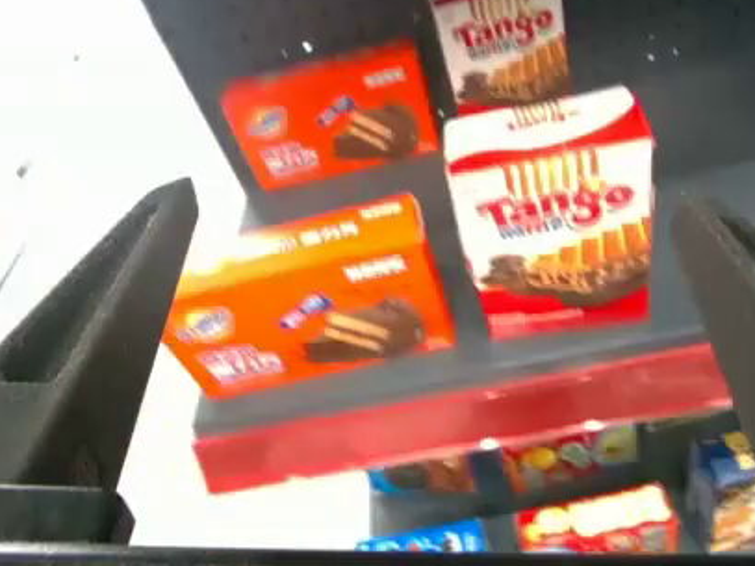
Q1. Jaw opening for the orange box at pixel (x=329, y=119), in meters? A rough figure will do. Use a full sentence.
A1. Side to side, the width of the orange box at pixel (x=329, y=119) is about 0.10 m.

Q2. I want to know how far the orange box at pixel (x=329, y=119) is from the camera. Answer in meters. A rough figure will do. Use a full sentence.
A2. In camera coordinates, the orange box at pixel (x=329, y=119) has a depth of 0.51 m.

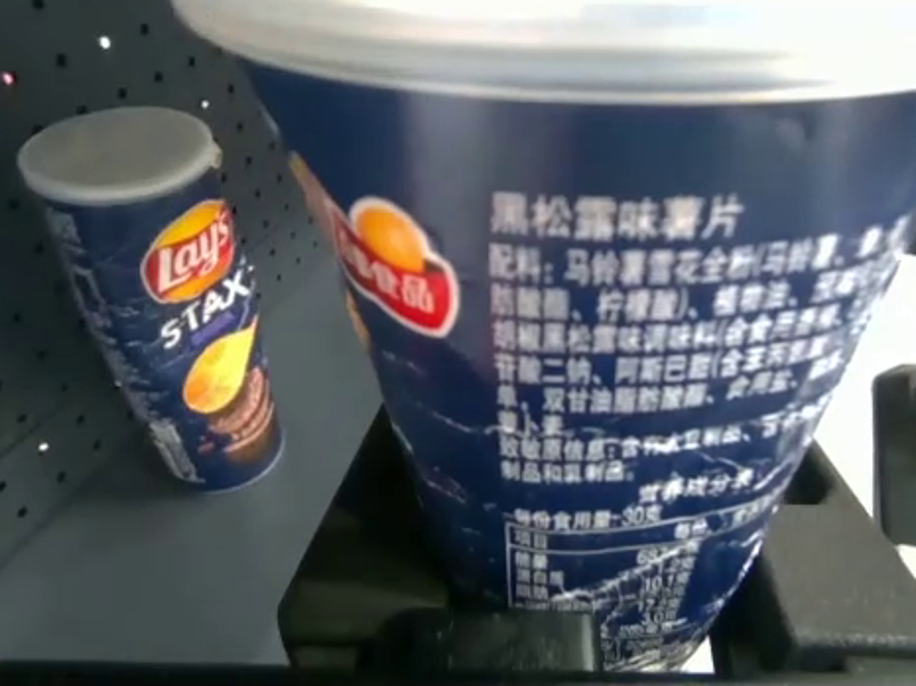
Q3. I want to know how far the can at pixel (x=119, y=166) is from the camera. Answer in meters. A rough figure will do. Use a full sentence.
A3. In camera coordinates, the can at pixel (x=119, y=166) has a depth of 0.25 m.

